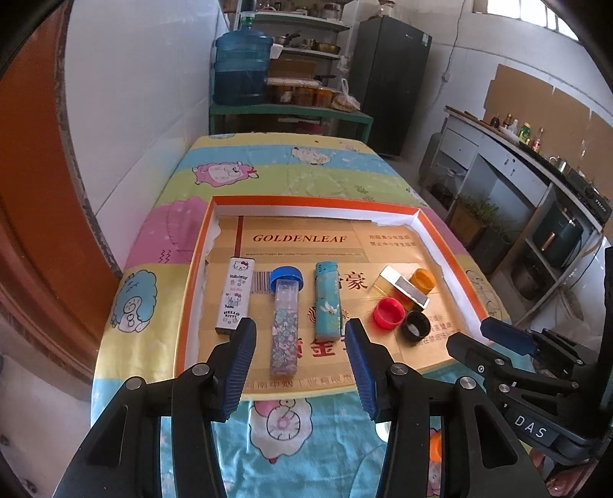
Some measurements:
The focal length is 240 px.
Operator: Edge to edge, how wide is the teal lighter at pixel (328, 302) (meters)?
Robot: 0.022 meters
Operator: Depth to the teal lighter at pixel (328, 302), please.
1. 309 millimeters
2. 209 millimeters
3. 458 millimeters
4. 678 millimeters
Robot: 2
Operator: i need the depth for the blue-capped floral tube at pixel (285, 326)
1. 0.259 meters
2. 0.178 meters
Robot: 2
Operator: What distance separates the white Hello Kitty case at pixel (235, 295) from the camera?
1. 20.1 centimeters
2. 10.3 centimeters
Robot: 1
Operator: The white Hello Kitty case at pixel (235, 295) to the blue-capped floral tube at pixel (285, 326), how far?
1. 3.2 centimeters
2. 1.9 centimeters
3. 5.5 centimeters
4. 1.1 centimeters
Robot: 3
